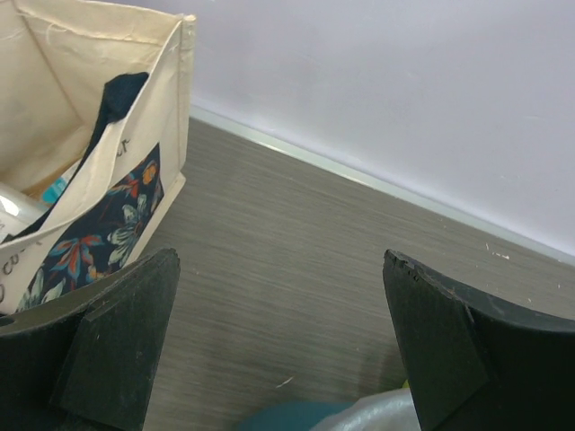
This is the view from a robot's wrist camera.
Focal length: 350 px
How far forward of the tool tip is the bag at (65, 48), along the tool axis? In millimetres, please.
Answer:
213 mm
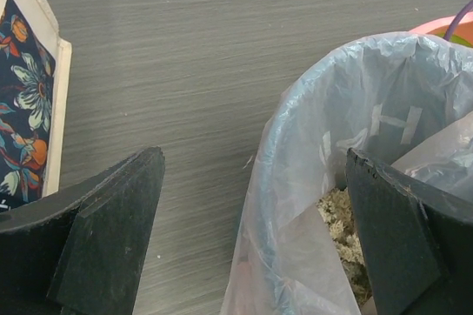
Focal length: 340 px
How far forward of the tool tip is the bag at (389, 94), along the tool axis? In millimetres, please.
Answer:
106 mm
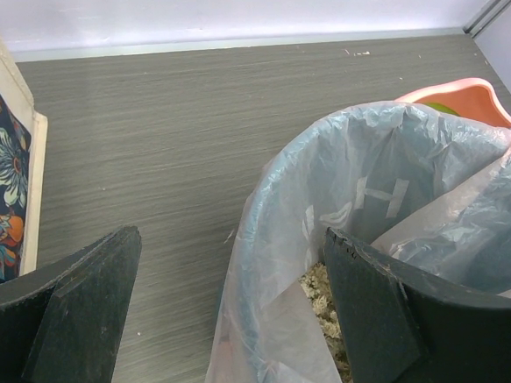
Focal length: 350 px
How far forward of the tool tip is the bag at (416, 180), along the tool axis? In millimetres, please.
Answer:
91 mm
